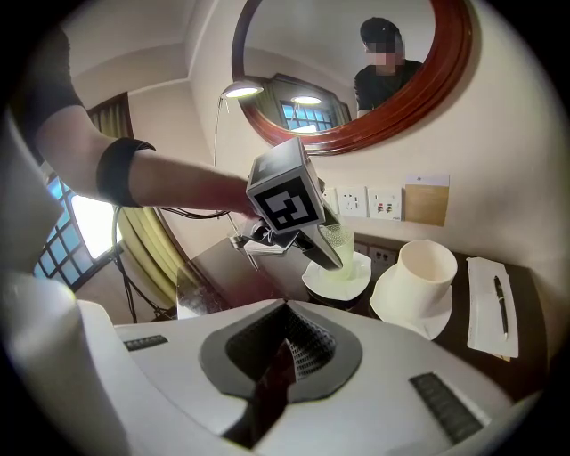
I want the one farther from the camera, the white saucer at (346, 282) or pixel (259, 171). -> the white saucer at (346, 282)
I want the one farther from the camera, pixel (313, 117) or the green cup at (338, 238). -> pixel (313, 117)
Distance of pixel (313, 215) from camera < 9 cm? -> no
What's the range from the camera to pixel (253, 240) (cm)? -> 22.6 cm
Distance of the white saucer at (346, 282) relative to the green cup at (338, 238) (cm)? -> 9.2 cm
